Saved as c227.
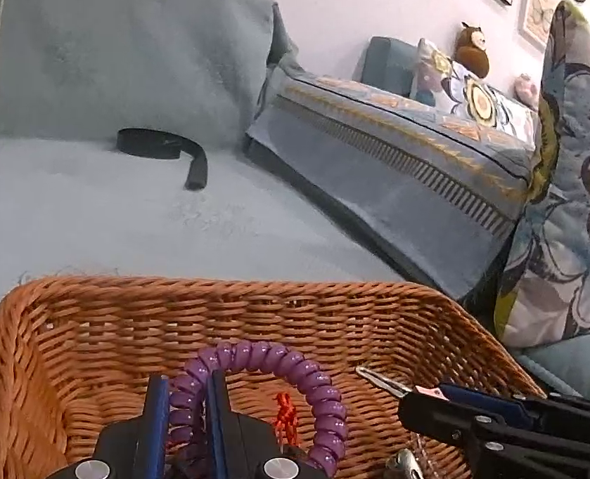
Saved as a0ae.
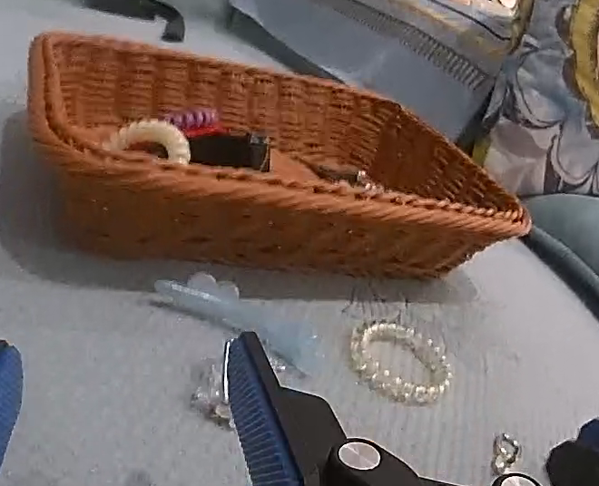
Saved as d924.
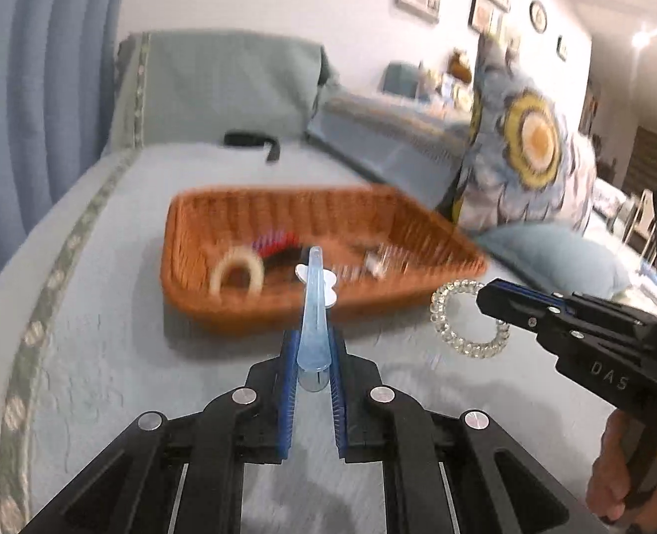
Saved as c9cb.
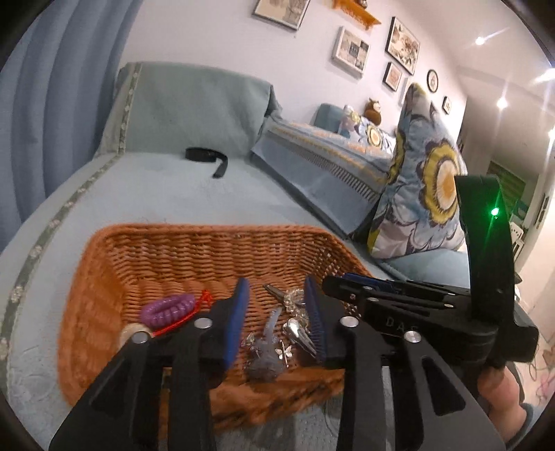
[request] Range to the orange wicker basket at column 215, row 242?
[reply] 22.7 cm, roughly.
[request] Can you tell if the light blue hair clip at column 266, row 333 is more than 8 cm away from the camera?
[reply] yes
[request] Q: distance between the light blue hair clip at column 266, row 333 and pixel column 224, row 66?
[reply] Looks like 122.1 cm.
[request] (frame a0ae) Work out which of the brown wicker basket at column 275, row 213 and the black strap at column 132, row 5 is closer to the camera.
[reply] The brown wicker basket.
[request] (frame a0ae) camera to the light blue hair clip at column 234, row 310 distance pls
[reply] It's about 23.6 cm away.
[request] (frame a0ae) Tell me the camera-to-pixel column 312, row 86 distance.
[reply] Roughly 41.6 cm.
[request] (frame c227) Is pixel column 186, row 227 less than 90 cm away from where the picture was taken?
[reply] yes
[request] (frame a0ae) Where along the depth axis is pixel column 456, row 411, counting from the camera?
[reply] Its depth is about 24.8 cm.
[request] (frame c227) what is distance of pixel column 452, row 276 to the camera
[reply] The depth is 51.9 cm.
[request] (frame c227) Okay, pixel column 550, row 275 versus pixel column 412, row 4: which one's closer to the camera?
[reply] The nearer one is pixel column 550, row 275.
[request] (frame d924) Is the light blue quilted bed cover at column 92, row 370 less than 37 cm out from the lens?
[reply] yes
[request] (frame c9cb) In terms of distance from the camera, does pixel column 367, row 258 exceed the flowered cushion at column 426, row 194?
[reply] yes
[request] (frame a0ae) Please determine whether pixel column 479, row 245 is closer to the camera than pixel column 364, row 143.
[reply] yes
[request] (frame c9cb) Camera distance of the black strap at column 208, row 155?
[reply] Its depth is about 79.0 cm.
